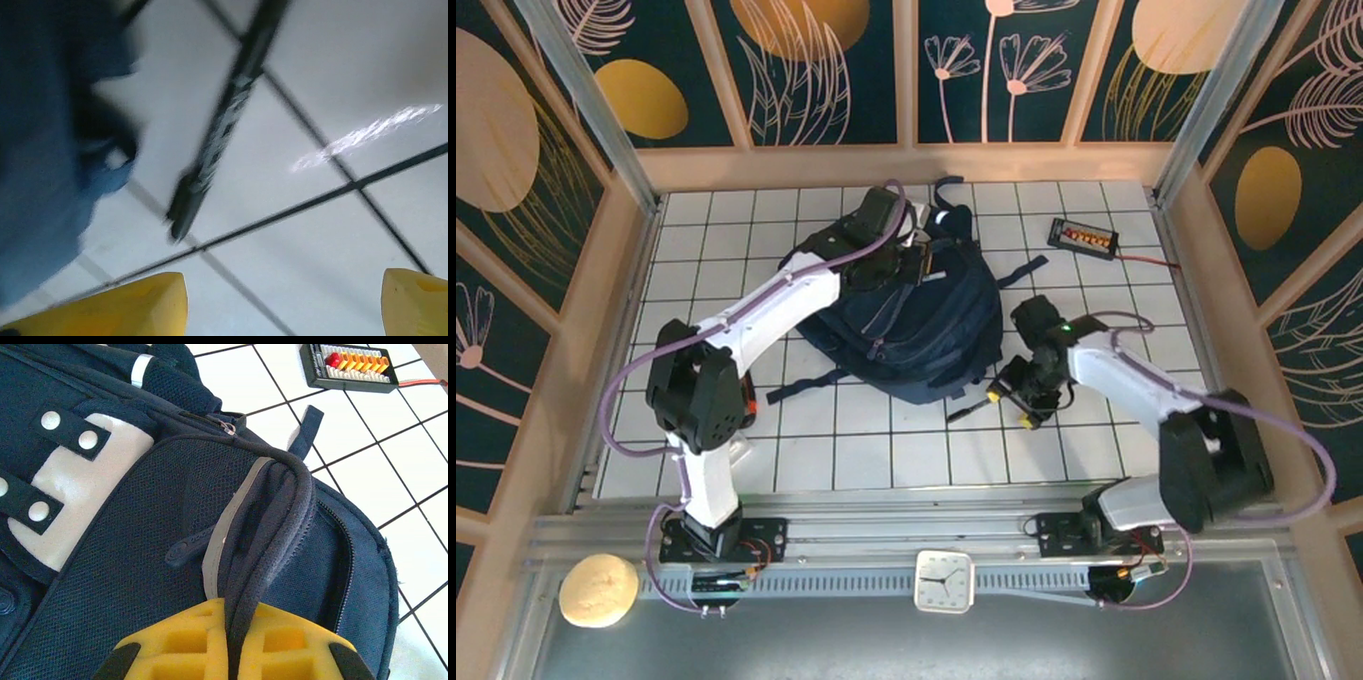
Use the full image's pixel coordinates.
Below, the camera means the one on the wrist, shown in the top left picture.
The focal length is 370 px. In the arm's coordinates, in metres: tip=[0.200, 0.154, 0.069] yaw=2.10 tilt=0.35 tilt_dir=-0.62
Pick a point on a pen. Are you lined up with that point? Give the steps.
Pen: at (226, 117)
Where the gripper would land: (330, 156)
Offset right in the image ≈ -0.038 m
Offset up in the image ≈ 0.016 m
Image right, in the arm's axes = (cos(yaw), sin(yaw)) = (cos(2.10), sin(2.10)) = (-0.505, 0.863)
Image up, in the arm's axes = (-sin(yaw), cos(yaw)) = (-0.863, -0.505)
Move = offset right × image right + offset up × image up = -0.038 × (-0.505, 0.863) + 0.016 × (-0.863, -0.505) = (0.005, -0.041) m
Goal = tip + move = (0.200, 0.154) + (0.005, -0.041) = (0.205, 0.113) m
Distance to move = √(0.005² + (-0.041)²) = 0.041 m
Lined up (within 0.02 m)? 0.041 ≥ 0.02, so no
